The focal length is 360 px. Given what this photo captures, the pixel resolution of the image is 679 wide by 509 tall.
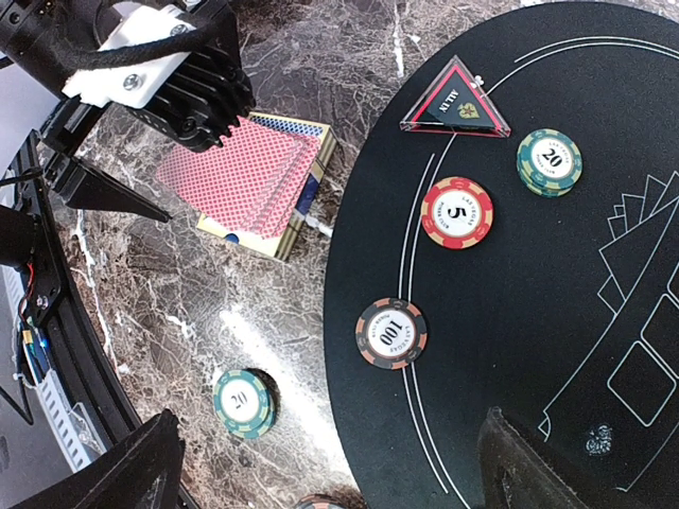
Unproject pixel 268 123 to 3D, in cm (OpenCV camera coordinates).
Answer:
(-4.1, -8.9, 23.3)

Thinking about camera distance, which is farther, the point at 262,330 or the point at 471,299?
the point at 262,330

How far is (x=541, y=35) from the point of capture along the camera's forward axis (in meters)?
0.208

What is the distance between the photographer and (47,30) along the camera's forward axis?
0.107 metres

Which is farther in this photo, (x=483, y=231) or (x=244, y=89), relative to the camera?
(x=483, y=231)

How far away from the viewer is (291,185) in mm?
210

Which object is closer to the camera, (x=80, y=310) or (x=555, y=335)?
(x=555, y=335)

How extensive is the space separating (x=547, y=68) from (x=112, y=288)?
1.251 ft

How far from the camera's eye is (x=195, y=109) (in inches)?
4.49

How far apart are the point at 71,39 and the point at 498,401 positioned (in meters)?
0.277

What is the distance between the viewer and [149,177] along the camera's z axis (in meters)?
0.284

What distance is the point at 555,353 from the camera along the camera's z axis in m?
0.169

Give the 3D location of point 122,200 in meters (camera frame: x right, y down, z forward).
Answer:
(-0.115, -0.030, 0.178)

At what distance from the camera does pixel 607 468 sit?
143 millimetres

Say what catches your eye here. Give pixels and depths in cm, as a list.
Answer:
- red chip (456, 212): 18.9 cm
- brown chip (390, 332): 19.6 cm

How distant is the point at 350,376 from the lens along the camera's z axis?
0.200 m

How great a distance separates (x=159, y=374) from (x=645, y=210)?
1.152 ft

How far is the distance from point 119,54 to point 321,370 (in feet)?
0.617
